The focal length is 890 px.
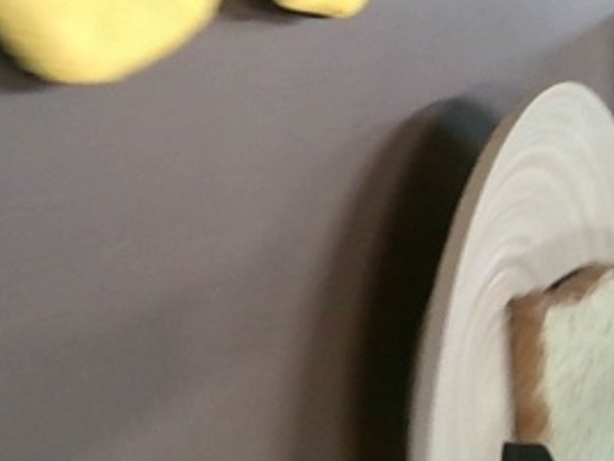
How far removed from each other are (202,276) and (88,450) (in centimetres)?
5.9

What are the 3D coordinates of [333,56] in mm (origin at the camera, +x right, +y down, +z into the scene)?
(9, -63, 315)

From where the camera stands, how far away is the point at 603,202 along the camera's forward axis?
47.9cm

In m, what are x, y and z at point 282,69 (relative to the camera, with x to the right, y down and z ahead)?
(-0.008, -0.053, 0.290)

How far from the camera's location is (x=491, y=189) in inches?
13.49

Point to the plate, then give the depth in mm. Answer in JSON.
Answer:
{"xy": [479, 356], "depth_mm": 376}

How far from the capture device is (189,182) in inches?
10.01

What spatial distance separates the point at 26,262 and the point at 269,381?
0.357 ft

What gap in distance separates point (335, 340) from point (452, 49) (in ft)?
0.503

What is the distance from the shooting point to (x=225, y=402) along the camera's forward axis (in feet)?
0.902

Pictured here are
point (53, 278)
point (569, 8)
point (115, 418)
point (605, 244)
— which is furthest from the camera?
point (569, 8)

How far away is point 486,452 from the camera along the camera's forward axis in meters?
0.384

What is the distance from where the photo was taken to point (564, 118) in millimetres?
400

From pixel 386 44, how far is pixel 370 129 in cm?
3.6

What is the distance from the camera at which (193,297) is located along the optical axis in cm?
25.9

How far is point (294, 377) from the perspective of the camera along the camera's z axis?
306 millimetres

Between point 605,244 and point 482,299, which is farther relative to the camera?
point 605,244

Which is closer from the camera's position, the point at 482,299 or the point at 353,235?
the point at 353,235
